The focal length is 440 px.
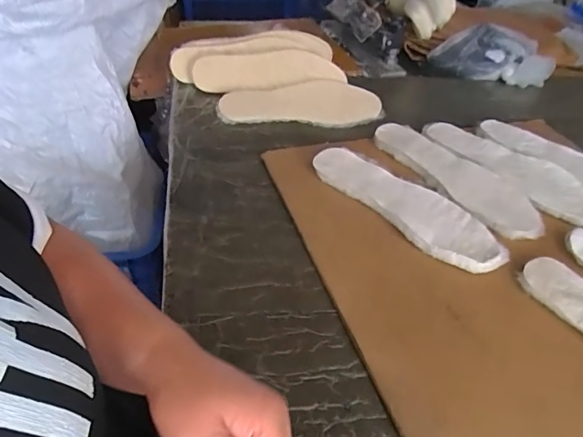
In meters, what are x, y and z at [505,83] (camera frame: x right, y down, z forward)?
(0.450, -0.283, 0.918)

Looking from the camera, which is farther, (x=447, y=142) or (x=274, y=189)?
(x=447, y=142)

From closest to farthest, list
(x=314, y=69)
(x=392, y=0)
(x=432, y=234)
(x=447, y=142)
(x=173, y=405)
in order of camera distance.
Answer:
(x=173, y=405)
(x=432, y=234)
(x=447, y=142)
(x=314, y=69)
(x=392, y=0)

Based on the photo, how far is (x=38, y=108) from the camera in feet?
2.271

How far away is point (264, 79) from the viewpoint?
0.780 meters

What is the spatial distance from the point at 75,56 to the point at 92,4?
0.085m

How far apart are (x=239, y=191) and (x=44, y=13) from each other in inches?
14.94

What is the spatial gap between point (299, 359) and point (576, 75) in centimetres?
99.1

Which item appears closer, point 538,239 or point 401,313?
point 401,313

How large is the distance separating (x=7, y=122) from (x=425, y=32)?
2.638 feet

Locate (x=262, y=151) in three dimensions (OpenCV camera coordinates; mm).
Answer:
(-46, -105, 684)

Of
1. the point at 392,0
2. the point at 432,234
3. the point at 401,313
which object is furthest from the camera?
the point at 392,0

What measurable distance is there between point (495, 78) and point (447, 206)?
1.578 ft

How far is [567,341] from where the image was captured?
18.00 inches

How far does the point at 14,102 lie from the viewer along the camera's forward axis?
0.682 m

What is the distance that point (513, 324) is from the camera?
0.473 m

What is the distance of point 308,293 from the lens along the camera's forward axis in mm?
492

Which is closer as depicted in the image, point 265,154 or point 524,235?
point 524,235

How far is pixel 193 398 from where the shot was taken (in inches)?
10.17

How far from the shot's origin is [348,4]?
102.6cm

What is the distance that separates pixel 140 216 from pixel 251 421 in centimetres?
63.0

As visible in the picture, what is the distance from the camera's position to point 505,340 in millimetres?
457

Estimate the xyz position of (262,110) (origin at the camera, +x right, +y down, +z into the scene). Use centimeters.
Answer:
(-5.1, -18.6, 75.2)
